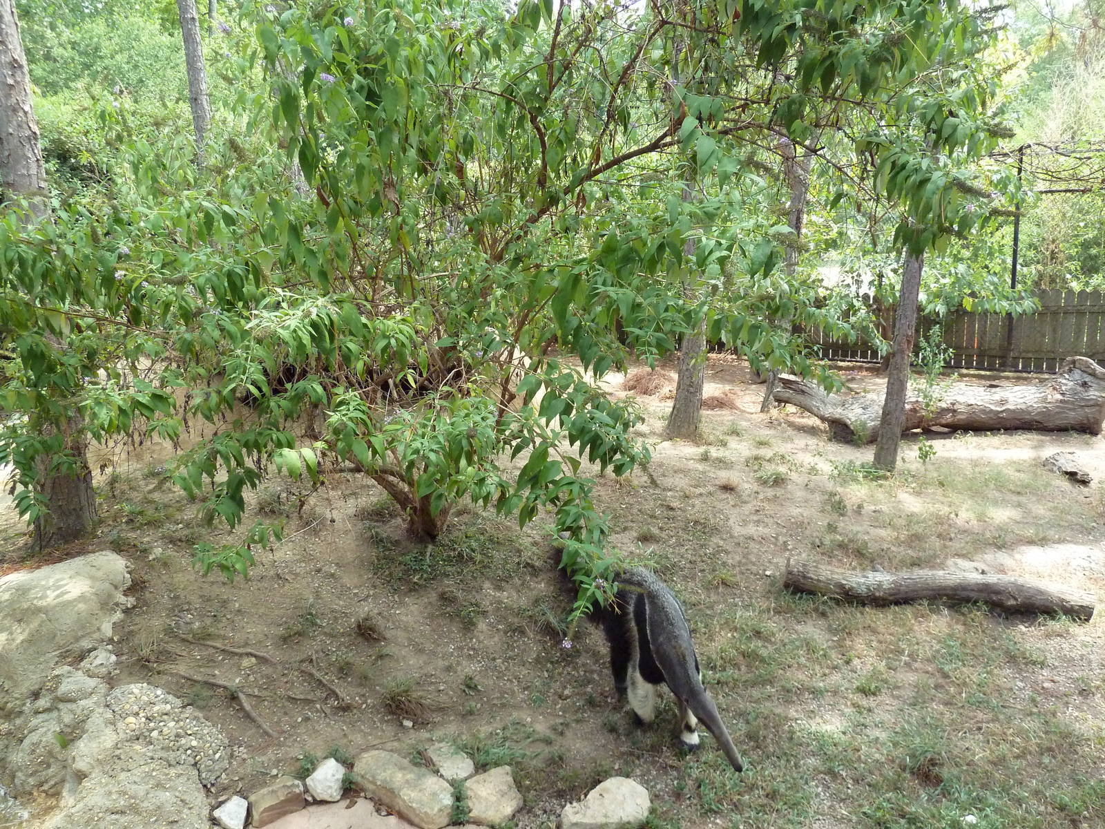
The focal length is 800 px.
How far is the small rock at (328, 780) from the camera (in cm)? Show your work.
Edge pixels: (330, 757), (330, 802)
Real size: about 15.5 cm
Size in the image = 802 - 757 = 45 px
Distance from the camera = focal length * real size / size in the image = 800 * 15.5 / 45 = 275.6 cm
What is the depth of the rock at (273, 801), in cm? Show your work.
Edge pixels: (249, 812), (304, 787)
Real size: about 19.9 cm
Size in the image = sqrt((304 - 249)^2 + (812 - 787)^2) = 60 px
Distance from the camera = focal length * real size / size in the image = 800 * 19.9 / 60 = 265.3 cm
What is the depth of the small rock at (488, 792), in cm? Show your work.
Edge pixels: (468, 817), (522, 796)
Real size: about 19.1 cm
Size in the image = sqrt((522 - 468)^2 + (817 - 796)^2) = 58 px
Distance from the camera = focal length * real size / size in the image = 800 * 19.1 / 58 = 263.4 cm
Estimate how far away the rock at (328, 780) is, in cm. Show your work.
Edge pixels: (330, 757), (330, 802)
Real size: about 15.5 cm
Size in the image = 802 - 757 = 45 px
Distance from the camera = focal length * real size / size in the image = 800 * 15.5 / 45 = 275.6 cm
